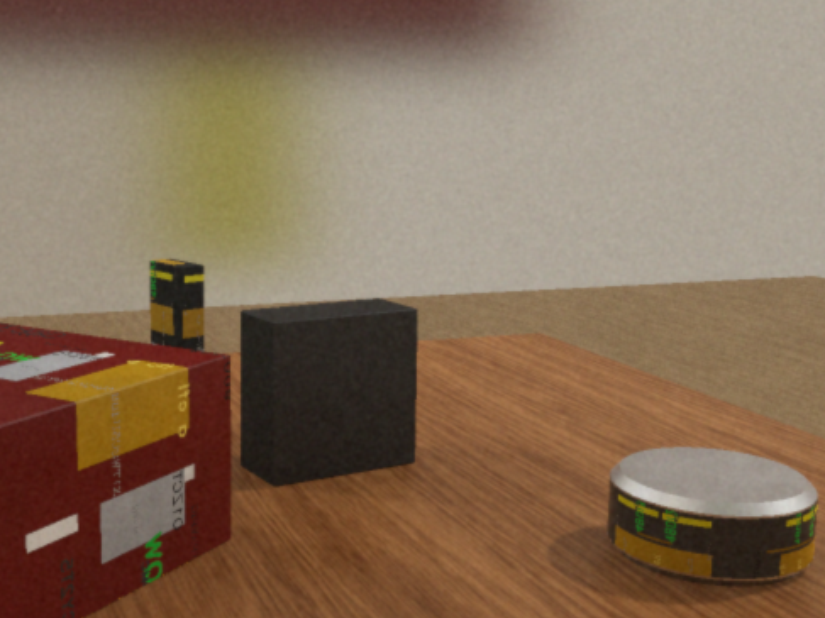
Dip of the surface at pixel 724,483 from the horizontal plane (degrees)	0
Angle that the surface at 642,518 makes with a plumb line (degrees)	0
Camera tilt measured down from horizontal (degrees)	10
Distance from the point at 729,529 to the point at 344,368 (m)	0.209
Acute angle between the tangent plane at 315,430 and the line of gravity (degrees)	0
